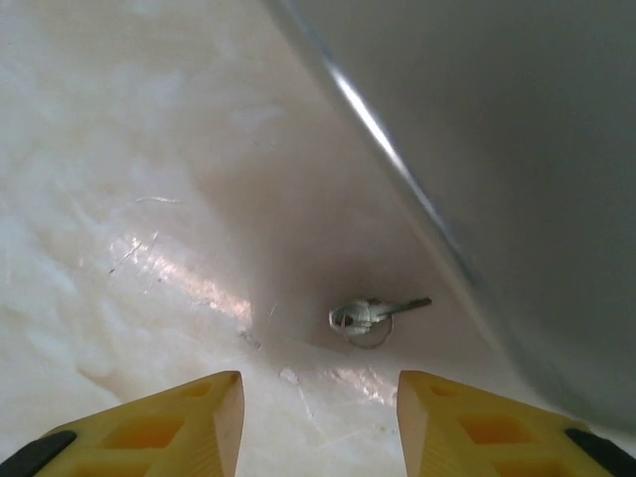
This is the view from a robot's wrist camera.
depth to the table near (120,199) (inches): 4.8
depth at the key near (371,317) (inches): 4.7
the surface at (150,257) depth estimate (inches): 4.9
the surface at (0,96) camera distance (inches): 4.8
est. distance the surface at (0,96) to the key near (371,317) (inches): 5.3
